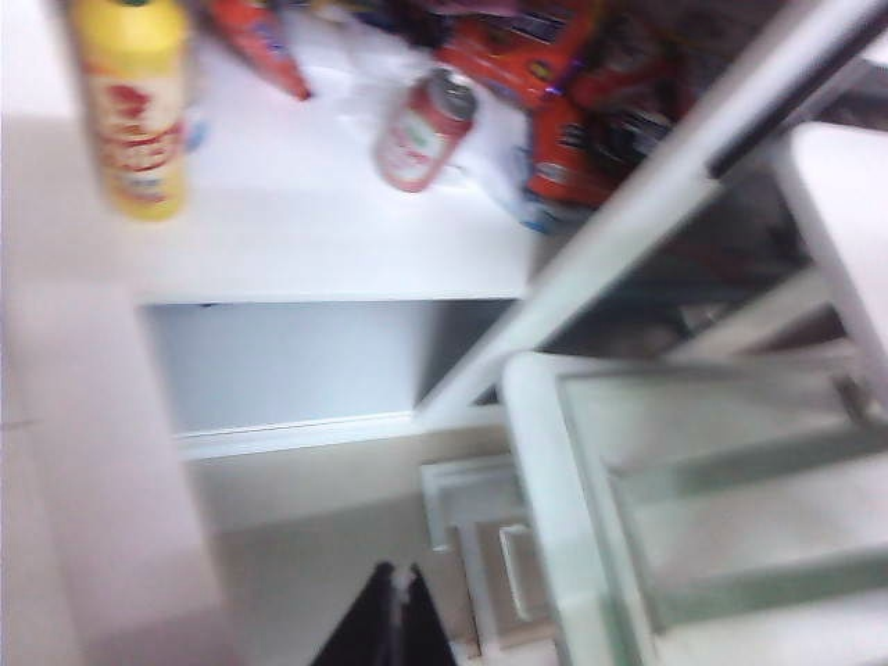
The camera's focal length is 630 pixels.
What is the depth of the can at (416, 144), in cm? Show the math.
Physical size ≈ 12.7 cm
Opposite edges: (391, 184), (463, 75)
Apparent size = √((463 - 391)² + (184 - 75)²) = 131 px
Distance = focal length × physical size / apparent size = 630 × 12.7 / 131 = 61.1 cm
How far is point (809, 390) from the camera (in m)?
0.869
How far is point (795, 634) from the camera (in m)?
0.694
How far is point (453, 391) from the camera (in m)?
0.894
